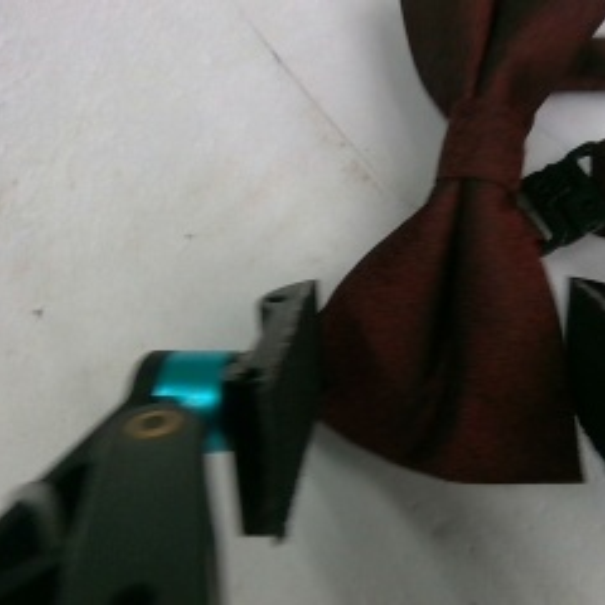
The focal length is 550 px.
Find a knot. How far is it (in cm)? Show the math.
Position in the image: (487, 127)
Opposite edges: (446, 136), (523, 149)
Size in the image = sqrt((523 - 446)^2 + (149 - 136)^2) = 78 px
Actual size ≈ 1.3 cm
Distance = focal length * actual size / size in the image = 550 * 1.3 / 78 = 9.2 cm
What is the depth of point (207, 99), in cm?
13.5
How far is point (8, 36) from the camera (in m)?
0.145
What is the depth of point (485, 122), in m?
0.091
